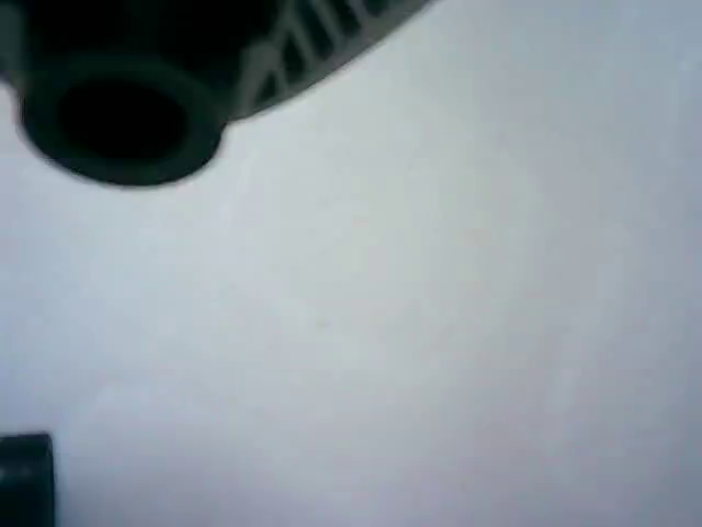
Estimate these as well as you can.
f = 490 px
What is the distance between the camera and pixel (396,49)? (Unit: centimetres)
Somewhere near 17.6 cm.
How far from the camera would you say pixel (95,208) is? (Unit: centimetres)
Close to 20.1 cm.
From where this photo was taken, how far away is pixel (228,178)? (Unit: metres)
I'd estimate 0.195 m.
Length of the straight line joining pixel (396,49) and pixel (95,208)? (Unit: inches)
Roughly 5.2 in.
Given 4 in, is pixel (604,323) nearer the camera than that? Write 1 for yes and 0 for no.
0
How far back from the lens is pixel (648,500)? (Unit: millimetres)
251 mm or so.
